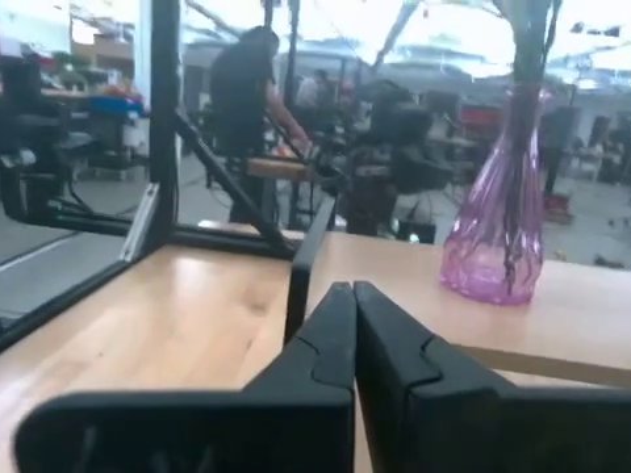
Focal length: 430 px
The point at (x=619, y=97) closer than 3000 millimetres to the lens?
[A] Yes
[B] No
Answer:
B
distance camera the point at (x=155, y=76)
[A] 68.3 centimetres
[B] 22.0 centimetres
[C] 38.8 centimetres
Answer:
A
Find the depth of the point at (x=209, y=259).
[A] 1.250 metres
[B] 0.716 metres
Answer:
B
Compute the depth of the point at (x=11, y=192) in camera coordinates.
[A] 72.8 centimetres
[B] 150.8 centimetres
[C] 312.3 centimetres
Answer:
A
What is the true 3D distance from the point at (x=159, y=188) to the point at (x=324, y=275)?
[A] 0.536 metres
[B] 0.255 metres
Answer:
A
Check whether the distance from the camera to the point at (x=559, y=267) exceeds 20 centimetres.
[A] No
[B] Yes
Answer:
B
